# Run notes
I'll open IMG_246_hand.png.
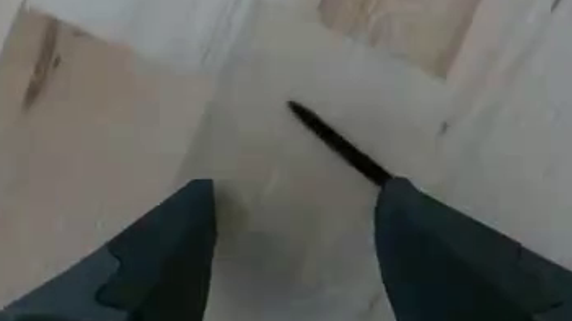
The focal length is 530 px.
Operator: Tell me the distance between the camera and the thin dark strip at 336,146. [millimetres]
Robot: around 102 mm
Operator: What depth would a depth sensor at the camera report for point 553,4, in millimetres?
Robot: around 103 mm
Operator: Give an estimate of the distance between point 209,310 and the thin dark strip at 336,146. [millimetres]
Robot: around 40 mm
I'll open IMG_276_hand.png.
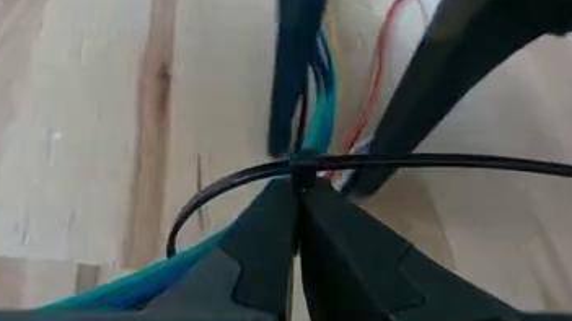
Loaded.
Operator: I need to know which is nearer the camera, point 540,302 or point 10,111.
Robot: point 10,111
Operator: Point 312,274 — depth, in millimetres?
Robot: around 93 mm
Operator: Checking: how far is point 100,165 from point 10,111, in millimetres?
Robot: around 30 mm
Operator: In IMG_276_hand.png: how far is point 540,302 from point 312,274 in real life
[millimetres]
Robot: around 116 mm
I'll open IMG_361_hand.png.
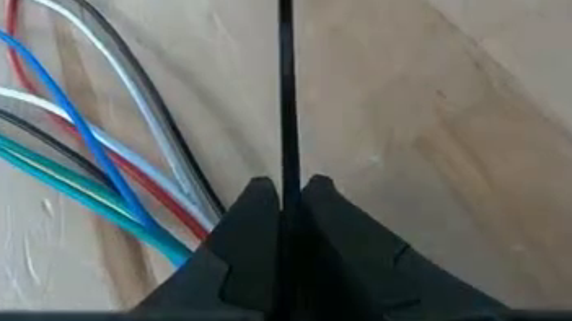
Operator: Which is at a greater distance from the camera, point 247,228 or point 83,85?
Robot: point 83,85
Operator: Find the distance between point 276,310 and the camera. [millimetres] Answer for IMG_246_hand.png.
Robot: around 104 mm
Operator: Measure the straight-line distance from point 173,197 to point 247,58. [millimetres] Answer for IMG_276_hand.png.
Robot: around 68 mm
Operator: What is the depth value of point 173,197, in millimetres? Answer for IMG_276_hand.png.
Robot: around 149 mm
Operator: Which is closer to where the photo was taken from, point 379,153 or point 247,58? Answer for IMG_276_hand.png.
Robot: point 379,153
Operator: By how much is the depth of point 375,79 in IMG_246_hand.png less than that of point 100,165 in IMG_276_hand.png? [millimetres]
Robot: 44 mm
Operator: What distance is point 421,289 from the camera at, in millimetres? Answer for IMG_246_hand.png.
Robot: around 88 mm
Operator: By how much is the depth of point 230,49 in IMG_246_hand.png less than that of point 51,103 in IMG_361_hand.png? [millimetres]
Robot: 46 mm
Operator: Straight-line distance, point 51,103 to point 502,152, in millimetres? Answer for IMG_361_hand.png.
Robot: around 116 mm
